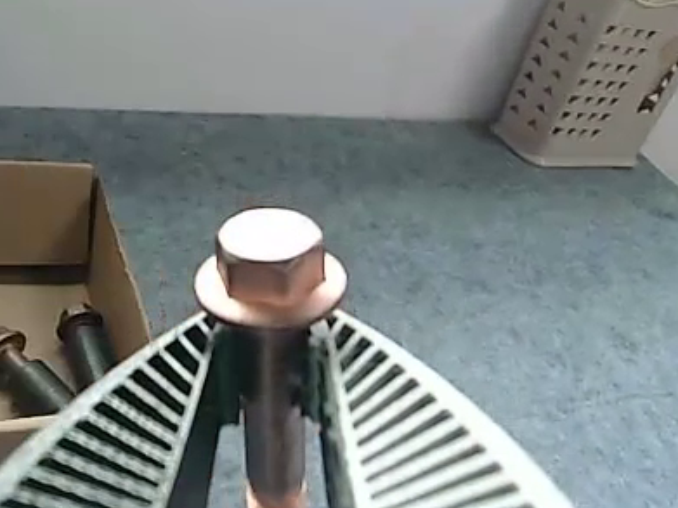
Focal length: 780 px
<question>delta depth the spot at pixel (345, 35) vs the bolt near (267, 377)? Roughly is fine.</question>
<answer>18 inches</answer>
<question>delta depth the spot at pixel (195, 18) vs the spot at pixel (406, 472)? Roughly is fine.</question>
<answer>17 inches</answer>
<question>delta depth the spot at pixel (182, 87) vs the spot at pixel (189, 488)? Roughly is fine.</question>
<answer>18 inches</answer>
